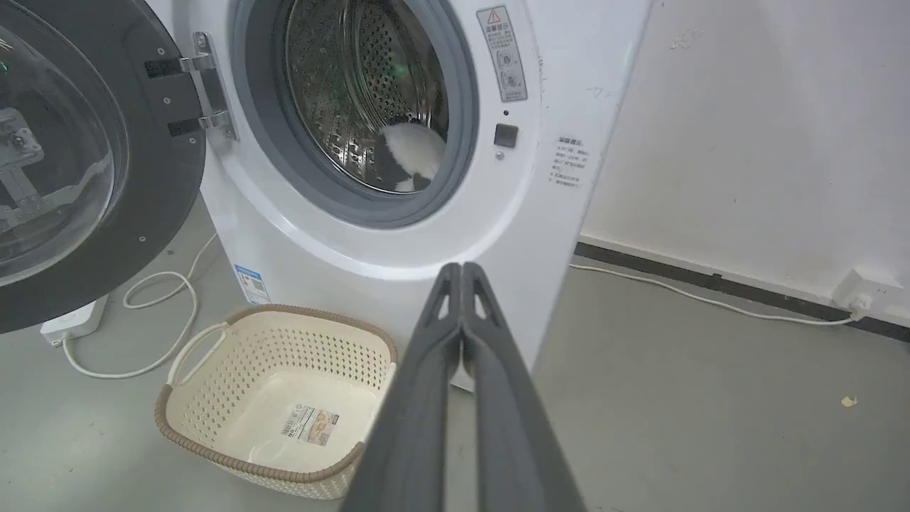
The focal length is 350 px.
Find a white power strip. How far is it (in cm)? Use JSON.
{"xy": [71, 326], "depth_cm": 68.4}
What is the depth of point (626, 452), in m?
0.578
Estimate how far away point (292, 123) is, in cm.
52.9
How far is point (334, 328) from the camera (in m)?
0.592
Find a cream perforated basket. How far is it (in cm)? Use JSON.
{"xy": [273, 406], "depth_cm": 60.5}
